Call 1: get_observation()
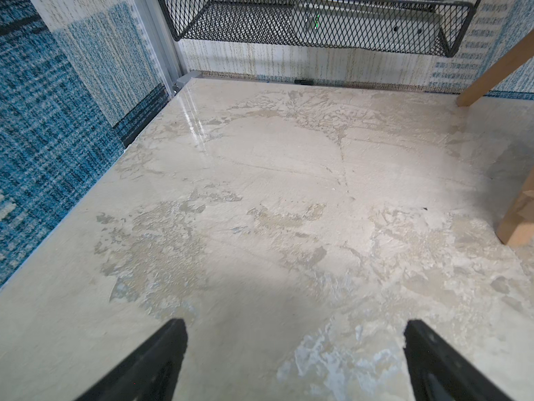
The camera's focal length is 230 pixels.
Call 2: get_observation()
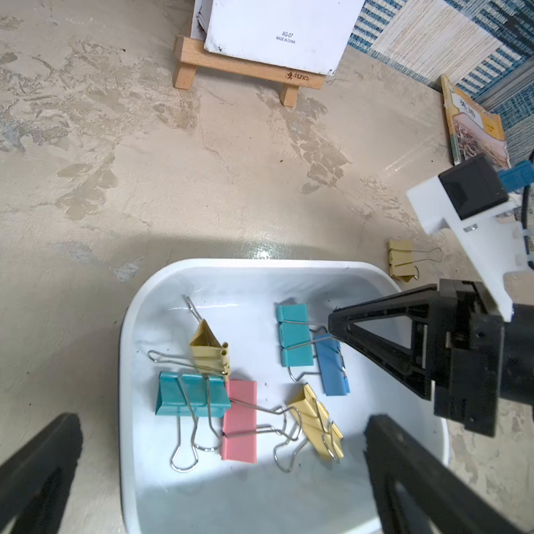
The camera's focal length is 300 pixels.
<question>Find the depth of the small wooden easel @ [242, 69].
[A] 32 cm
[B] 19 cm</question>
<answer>A</answer>
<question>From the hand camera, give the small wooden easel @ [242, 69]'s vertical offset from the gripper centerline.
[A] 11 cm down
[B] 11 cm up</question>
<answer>B</answer>
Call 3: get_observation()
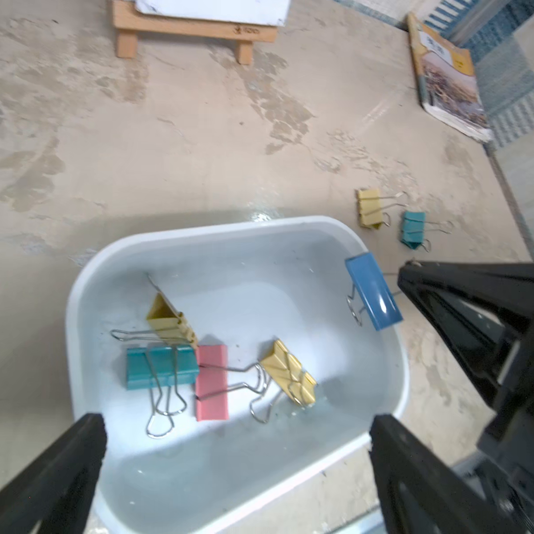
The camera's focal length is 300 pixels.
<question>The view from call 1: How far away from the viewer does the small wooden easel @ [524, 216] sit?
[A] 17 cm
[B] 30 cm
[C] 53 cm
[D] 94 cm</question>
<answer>A</answer>
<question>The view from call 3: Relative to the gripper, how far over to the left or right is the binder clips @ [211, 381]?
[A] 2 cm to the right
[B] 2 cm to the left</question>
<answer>B</answer>
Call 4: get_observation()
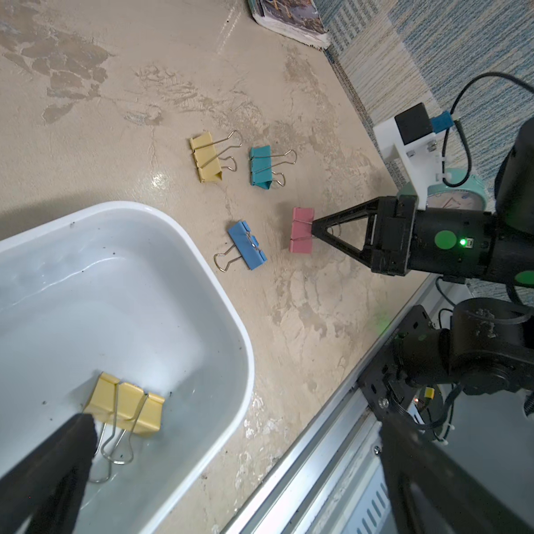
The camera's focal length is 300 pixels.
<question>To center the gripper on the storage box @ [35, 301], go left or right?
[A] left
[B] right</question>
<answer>A</answer>
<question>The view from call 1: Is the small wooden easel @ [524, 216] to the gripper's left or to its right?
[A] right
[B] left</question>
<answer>A</answer>
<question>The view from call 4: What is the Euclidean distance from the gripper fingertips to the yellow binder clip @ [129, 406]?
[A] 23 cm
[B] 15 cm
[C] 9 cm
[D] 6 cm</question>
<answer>B</answer>
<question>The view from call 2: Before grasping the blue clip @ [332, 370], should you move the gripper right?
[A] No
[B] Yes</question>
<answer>B</answer>
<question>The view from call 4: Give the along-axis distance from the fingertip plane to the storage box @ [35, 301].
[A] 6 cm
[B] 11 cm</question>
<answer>B</answer>
